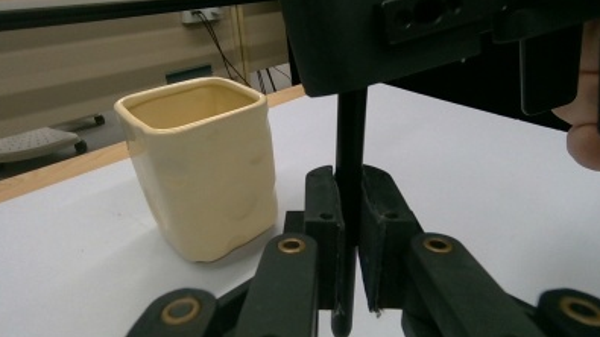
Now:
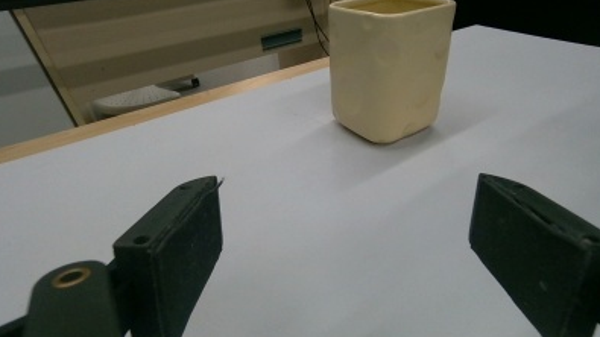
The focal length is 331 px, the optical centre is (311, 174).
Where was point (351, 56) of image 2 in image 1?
[142, 169]
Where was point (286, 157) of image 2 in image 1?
[77, 292]
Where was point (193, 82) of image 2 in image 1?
[96, 120]
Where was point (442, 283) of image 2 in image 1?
out of view
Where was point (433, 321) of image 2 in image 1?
out of view
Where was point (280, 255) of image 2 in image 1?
out of view
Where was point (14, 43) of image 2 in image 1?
out of view
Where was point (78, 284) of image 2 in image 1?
on the gripper
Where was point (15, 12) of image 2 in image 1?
out of view
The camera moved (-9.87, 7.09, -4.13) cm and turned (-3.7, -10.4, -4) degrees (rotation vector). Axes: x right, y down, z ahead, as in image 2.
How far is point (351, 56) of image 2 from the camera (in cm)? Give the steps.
In image 1: (142, 169)
Lens distortion: small
Without the rotation = (142, 169) rotated by (3.7, 10.4, 4) degrees = (213, 140)
Parallax in x = 213 - 351 = -138 px
Pixels from centre = 213 - 311 = -98 px
Depth = (focal length * move right - pixels from centre * move ahead) / parallax = (331 * (-9.87) - (-98) * (-4.13)) / (-138) = (-3266.97 - 404.74) / (-138) = -3671.71 / (-138) = 26.6 cm
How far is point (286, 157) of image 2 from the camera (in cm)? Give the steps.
In image 1: (77, 292)
Lens distortion: small
Without the rotation = (77, 292) rotated by (3.7, 10.4, 4) degrees = (155, 245)
Parallax in x = 155 - 286 = -131 px
Pixels from centre = 155 - 311 = -156 px
Depth = (focal length * move right - pixels from centre * move ahead) / parallax = (331 * (-9.87) - (-156) * (-4.13)) / (-131) = (-3266.97 - 644.28) / (-131) = -3911.25 / (-131) = 29.9 cm
